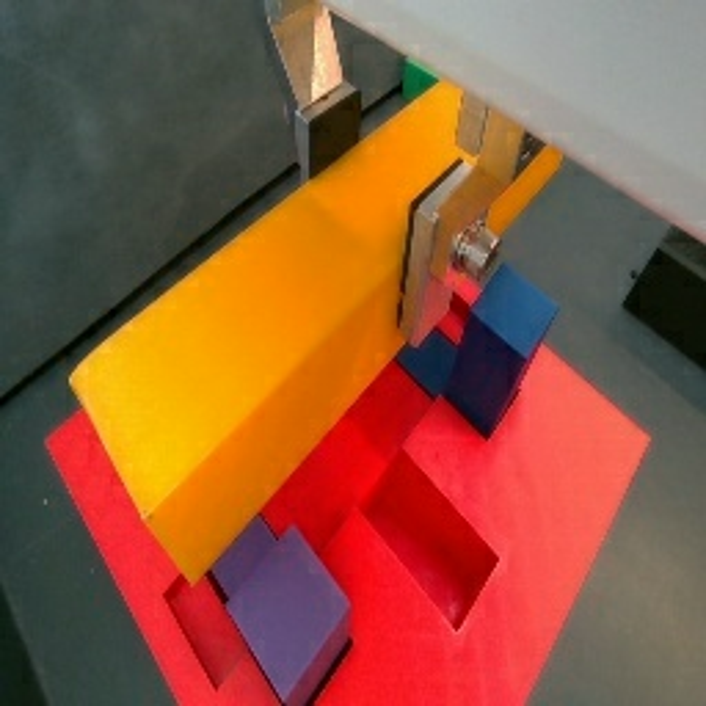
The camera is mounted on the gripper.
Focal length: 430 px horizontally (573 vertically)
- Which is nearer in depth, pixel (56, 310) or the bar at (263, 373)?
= bar at (263, 373)
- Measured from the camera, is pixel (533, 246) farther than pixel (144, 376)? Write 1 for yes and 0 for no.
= 1
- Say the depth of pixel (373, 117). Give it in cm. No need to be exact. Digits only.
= 44
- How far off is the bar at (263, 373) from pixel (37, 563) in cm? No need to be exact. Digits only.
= 24
